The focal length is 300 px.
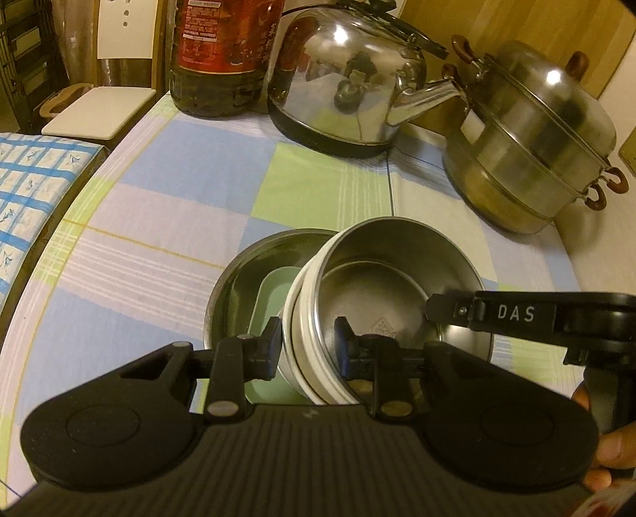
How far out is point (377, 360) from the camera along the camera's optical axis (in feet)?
0.284

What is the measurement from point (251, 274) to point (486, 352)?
0.196 m

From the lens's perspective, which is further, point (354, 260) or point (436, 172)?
point (436, 172)

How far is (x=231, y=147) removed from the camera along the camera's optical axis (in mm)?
379

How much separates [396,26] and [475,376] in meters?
0.449

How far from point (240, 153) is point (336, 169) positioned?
0.135 m

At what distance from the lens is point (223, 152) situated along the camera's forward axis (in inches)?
14.62

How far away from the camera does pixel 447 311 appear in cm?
15.4

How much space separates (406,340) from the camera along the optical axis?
184 millimetres

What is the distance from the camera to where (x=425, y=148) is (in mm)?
510

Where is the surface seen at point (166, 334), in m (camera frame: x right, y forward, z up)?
(-0.127, 0.229, -0.072)

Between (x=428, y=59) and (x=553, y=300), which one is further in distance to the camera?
(x=428, y=59)

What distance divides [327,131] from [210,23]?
22.6 centimetres

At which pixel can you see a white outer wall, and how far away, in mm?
(306, 331), 125 mm

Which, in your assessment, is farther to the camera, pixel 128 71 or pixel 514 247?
pixel 128 71

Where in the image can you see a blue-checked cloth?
[28, 199]

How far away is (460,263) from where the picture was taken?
0.552ft

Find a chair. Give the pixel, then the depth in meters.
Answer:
[107,107], 0.851 meters

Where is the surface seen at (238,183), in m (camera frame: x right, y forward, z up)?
(-0.090, 0.347, 0.083)

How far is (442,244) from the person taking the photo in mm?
170

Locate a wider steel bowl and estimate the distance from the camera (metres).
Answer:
(247, 275), 0.254 metres

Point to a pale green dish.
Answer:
(274, 294)
